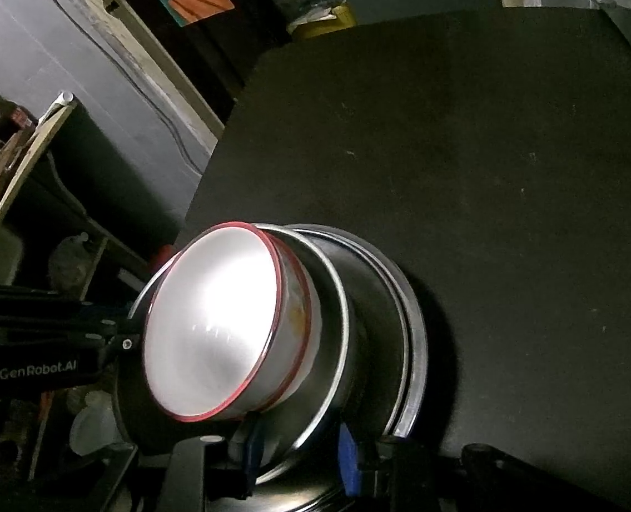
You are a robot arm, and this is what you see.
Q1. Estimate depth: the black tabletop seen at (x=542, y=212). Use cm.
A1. 22.7 centimetres

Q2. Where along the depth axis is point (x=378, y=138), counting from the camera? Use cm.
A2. 31.6 centimetres

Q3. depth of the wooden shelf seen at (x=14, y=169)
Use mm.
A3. 745 millimetres

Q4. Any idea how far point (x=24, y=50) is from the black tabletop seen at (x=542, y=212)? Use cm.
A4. 106.4 centimetres

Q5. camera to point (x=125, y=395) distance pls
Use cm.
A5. 17.1 centimetres

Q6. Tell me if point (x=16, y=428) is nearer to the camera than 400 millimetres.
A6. No

